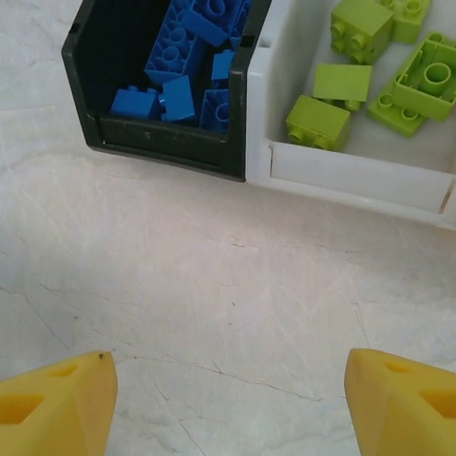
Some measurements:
From the viewpoint of someone looking out from the camera, is the lime-green plastic brick @ column 362, row 23 on their right or left? Answer: Right.
Is it untrue that the small blue plastic brick @ column 131, row 104 is not right of the lime-green plastic brick @ column 362, row 23? Answer: No.
Should a rope on the small blue plastic brick @ column 131, row 104 be pulled rightwards to centre it in the frame? Answer: Yes.
